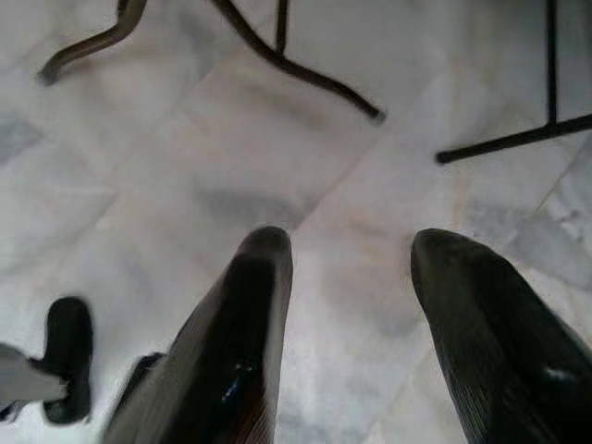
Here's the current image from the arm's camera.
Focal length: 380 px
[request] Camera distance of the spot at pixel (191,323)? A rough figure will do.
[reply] Approximately 0.07 meters
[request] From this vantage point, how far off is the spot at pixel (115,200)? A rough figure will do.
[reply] Approximately 0.64 meters
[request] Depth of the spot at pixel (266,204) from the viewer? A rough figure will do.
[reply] Approximately 0.67 meters
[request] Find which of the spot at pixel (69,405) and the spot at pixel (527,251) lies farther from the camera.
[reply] The spot at pixel (527,251)
